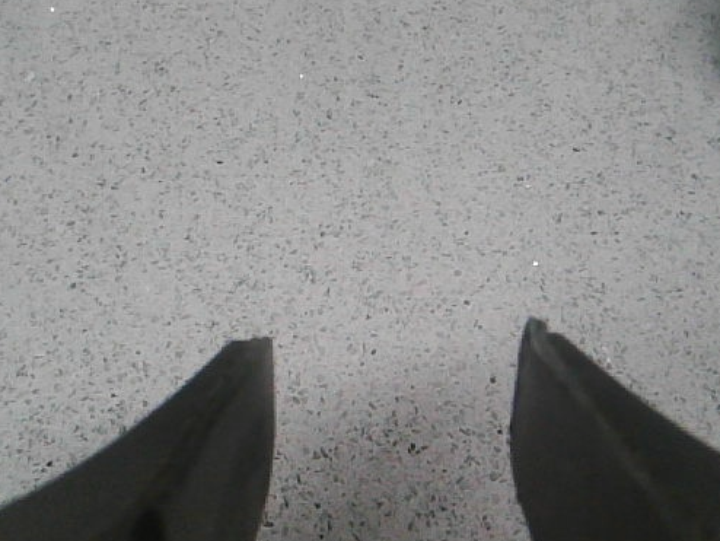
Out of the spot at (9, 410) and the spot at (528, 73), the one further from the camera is the spot at (528, 73).
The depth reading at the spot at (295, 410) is twenty-eight centimetres.
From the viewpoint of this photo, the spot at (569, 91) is thirty-four centimetres away.
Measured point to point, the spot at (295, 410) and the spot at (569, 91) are twenty centimetres apart.
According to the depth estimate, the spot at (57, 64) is thirty-five centimetres from the camera.
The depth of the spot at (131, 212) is thirty-two centimetres.
